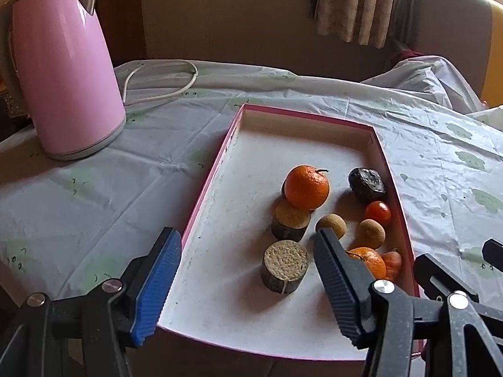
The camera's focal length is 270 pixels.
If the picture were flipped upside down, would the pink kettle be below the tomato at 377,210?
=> Yes.
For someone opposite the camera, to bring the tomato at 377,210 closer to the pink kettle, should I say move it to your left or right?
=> Right.
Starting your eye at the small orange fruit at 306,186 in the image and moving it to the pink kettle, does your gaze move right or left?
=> Left.
